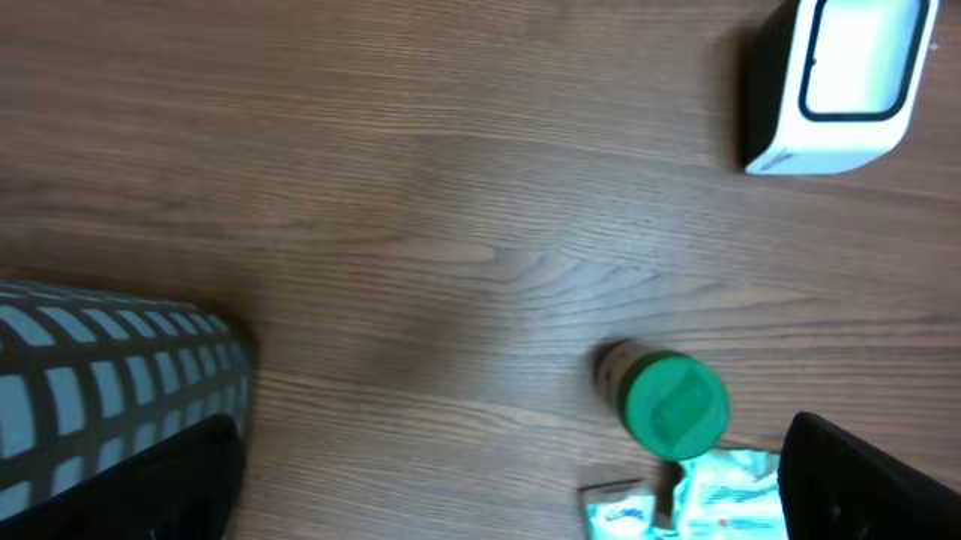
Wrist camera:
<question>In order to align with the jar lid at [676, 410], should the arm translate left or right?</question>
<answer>Hmm, right.</answer>
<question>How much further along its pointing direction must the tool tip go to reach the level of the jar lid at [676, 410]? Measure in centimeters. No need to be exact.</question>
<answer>16 centimeters from the fingertips.</answer>
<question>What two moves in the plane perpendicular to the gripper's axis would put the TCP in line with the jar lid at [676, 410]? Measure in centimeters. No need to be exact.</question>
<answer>Go 12 centimeters right and 14 centimeters down.</answer>
